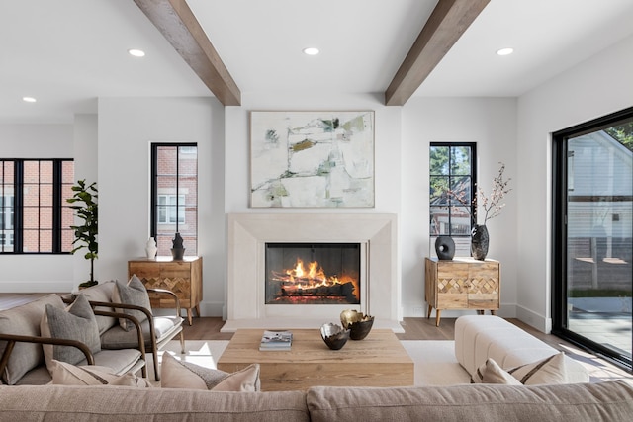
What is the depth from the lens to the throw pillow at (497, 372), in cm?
129.3
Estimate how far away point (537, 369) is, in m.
1.40
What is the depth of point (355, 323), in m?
2.89
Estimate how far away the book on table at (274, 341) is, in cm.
283.4
